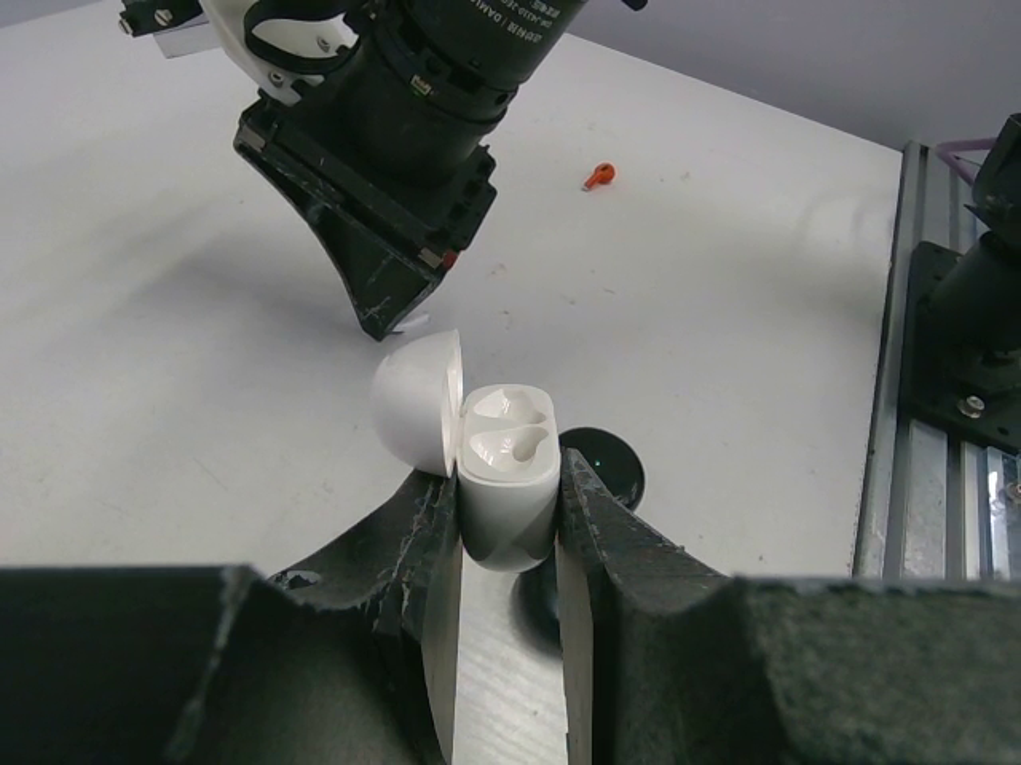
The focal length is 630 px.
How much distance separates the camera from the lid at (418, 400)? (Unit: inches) roughly 4.6 inches
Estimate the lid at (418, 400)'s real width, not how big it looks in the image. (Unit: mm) roughly 18 millimetres
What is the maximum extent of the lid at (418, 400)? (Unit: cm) roughly 2.6 centimetres
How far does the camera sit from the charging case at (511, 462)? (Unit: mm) roughly 121 millimetres
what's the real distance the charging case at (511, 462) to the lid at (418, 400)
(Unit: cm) roughly 2.1 centimetres
